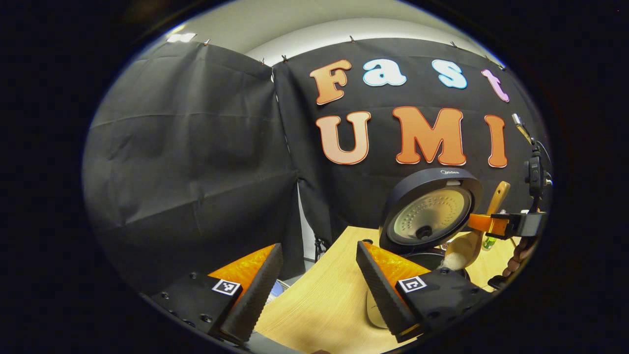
Which lies at the greater depth: pixel column 433, row 239 or pixel column 371, row 96? Return JSON.
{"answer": "pixel column 371, row 96"}
What's the range from the camera to pixel column 225, row 107, in centimeters? Roughly is fine. Return JSON.
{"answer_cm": 60}
how far apart pixel column 360, row 75 and pixel column 367, row 127
(Unit: centimeters) Roughly is fine. Return JSON.
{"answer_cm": 37}
